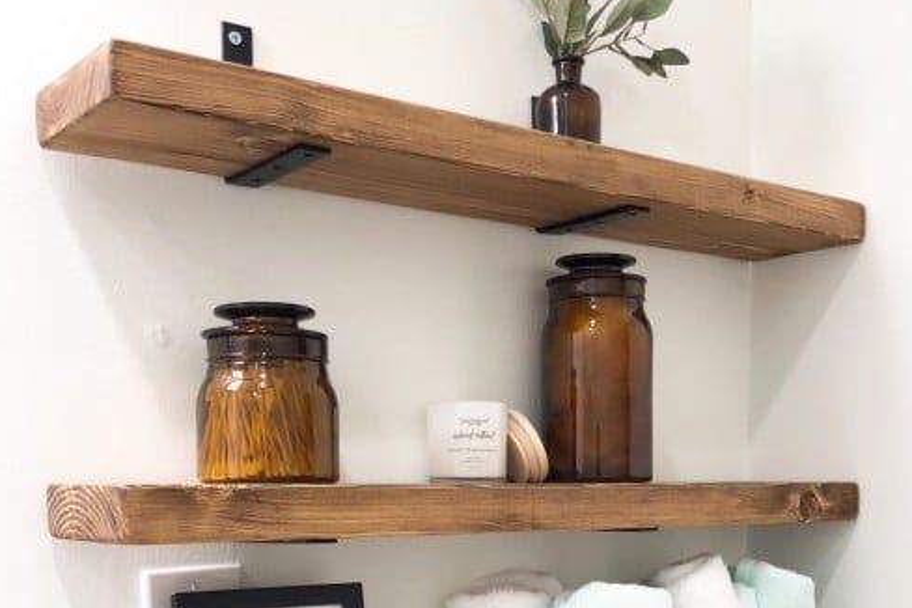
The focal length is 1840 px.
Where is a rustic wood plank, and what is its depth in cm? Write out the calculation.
Location: (418, 153)
Endpoints: (43, 92), (860, 237)
Apparent size = √((860 − 43)² + (237 − 92)²) = 830 px
Physical size ≈ 55.4 cm
Depth = focal length × physical size / apparent size = 1840 × 55.4 / 830 = 122.8 cm
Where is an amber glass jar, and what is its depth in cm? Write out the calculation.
Location: (597, 372)
Endpoints: (594, 254), (599, 480)
Apparent size = √((599 − 594)² + (480 − 254)²) = 226 px
Physical size ≈ 16.8 cm
Depth = focal length × physical size / apparent size = 1840 × 16.8 / 226 = 136.8 cm
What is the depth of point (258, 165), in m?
1.234
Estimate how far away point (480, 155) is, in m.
1.239
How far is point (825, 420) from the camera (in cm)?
152.6
